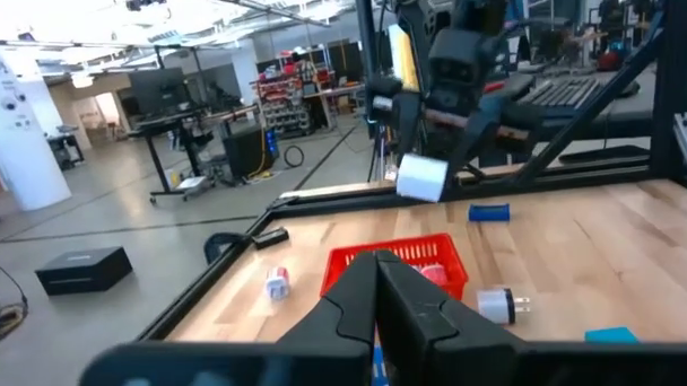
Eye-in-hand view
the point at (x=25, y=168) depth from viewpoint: 14 feet
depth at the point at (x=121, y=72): 16 feet
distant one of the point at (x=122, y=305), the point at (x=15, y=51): The point at (x=15, y=51)
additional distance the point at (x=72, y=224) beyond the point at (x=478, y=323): 13 feet
